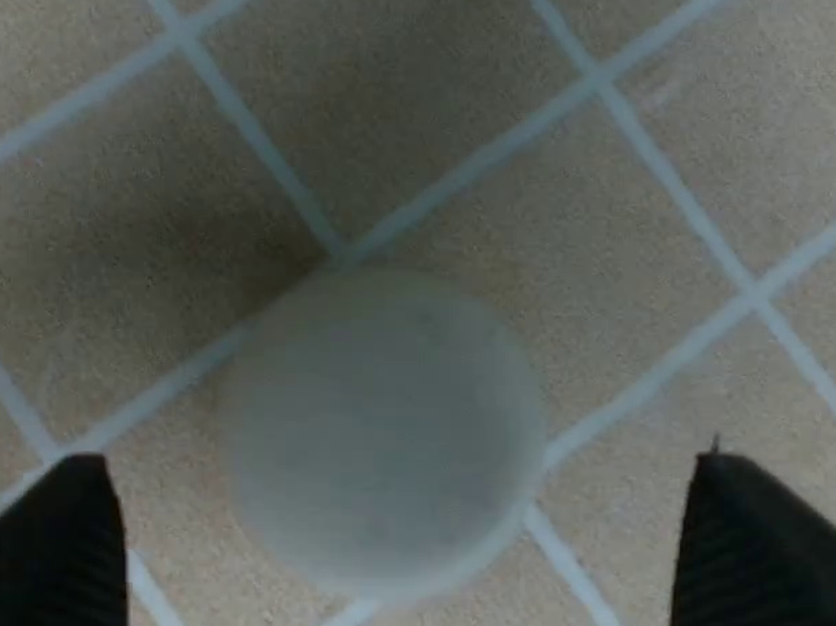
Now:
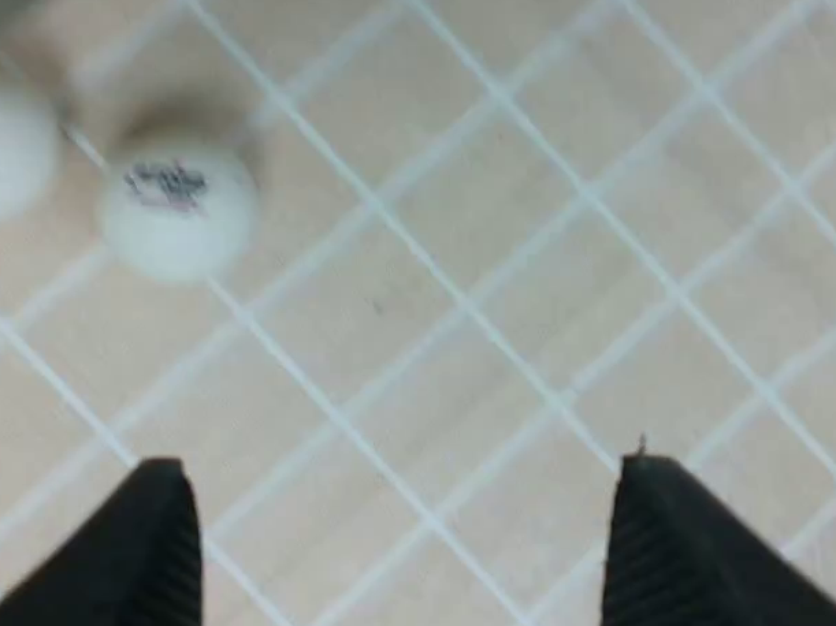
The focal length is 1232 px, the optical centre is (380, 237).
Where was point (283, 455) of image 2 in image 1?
out of view
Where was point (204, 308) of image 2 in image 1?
out of view
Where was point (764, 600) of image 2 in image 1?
on the gripper
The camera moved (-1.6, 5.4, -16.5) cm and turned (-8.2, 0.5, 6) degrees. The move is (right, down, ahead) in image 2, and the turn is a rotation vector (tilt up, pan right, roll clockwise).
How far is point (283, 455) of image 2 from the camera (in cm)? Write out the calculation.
Match in image 1: out of view, so can't triangulate
Estimated depth ≈ 32.9 cm
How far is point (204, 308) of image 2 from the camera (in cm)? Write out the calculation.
Match in image 1: out of view, so can't triangulate
Estimated depth ≈ 32.7 cm
